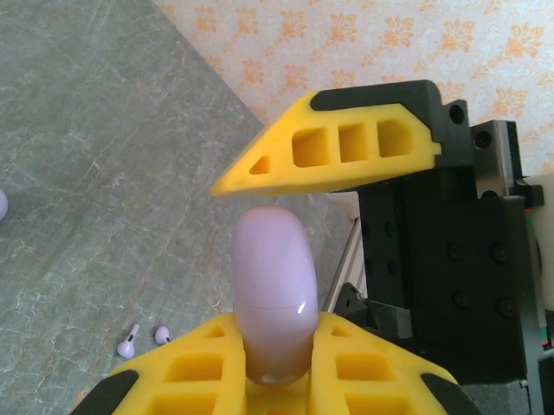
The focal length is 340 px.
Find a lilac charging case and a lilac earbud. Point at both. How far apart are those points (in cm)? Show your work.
Lilac charging case: at (272, 284), depth: about 7.6 cm
Lilac earbud: at (128, 341), depth: about 31.6 cm
Offset in the image plane: about 17.3 cm
Depth offset = 31.6 - 7.6 = 24.0 cm
Total distance = sqrt(offset in the image plane^2 + depth offset^2) = sqrt(17.3^2 + 24.0^2) = 29.6 cm
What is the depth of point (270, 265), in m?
0.077
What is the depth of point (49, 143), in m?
0.373
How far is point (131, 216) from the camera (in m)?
0.394
